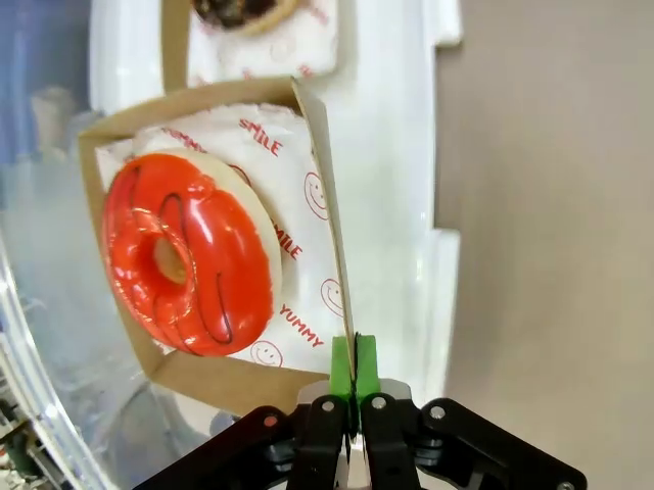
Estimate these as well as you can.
depth of the donut located at x=189, y=254
Round it.
Answer:
12 cm
depth of the spot at pixel x=138, y=49
Round it.
Answer:
26 cm
depth of the spot at pixel x=253, y=218
Round it.
Answer:
12 cm
